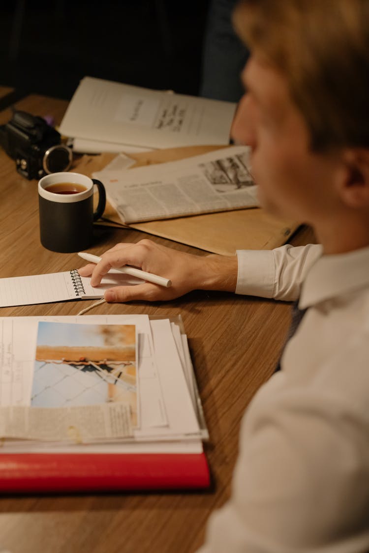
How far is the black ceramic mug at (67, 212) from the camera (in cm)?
114.3
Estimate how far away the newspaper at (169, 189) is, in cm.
138.5
